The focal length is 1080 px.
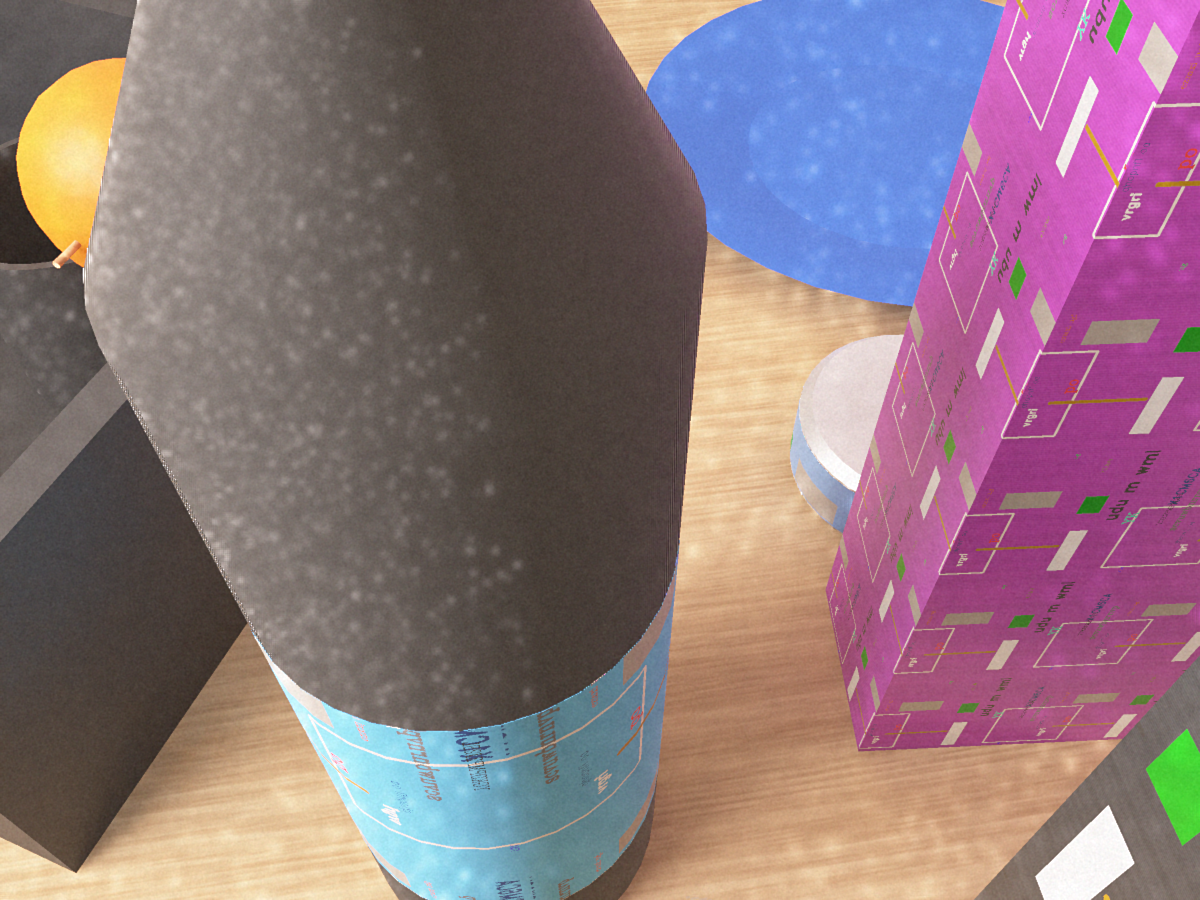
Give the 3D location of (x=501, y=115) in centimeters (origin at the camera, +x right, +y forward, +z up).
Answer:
(-1.1, 11.7, 3.6)

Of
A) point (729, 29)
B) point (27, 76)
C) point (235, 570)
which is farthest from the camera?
point (729, 29)

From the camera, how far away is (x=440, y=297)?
0.121 m

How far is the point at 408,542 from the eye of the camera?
0.141 metres

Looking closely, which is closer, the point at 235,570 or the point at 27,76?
the point at 235,570

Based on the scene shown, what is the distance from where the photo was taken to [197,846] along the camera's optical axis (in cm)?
33.0

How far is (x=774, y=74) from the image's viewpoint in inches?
22.48

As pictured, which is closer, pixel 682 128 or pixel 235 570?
pixel 235 570

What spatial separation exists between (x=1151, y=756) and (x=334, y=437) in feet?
0.528

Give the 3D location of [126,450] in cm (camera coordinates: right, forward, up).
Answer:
(-12.7, 28.9, 0.0)

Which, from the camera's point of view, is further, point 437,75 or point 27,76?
point 27,76

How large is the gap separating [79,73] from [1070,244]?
0.289m

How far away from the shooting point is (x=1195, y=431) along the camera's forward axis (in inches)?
8.69

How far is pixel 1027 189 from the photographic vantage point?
20.3 centimetres

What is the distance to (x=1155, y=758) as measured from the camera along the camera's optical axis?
196 mm

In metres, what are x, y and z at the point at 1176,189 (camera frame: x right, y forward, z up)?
(0.091, 0.171, 0.041)

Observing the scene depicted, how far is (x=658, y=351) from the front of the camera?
140mm

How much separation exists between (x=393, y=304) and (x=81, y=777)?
0.257 metres

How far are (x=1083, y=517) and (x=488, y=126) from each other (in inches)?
7.22

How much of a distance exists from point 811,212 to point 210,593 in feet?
1.040

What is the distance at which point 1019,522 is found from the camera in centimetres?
24.5

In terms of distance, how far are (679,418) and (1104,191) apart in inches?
3.13

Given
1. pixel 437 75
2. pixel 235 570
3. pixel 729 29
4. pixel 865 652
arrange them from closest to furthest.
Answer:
pixel 437 75 < pixel 235 570 < pixel 865 652 < pixel 729 29
